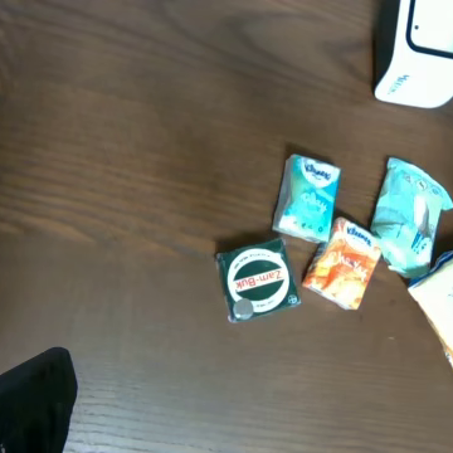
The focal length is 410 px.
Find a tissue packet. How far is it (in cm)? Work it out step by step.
Position in the image: (308, 189)
Endpoints: (299, 237), (316, 159)
Size in the image = sqrt((316 - 299)^2 + (237 - 159)^2) = 80 px
Physical size ≈ 7.6 cm
Distance = focal length * physical size / size in the image = 410 * 7.6 / 80 = 39.0 cm
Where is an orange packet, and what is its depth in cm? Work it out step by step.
Position in the image: (347, 257)
Endpoints: (328, 298), (363, 227)
Size in the image = sqrt((363 - 328)^2 + (298 - 227)^2) = 79 px
Physical size ≈ 7.5 cm
Distance = focal length * physical size / size in the image = 410 * 7.5 / 79 = 38.9 cm
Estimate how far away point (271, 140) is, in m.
0.42
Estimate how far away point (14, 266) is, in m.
0.34
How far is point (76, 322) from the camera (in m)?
0.35
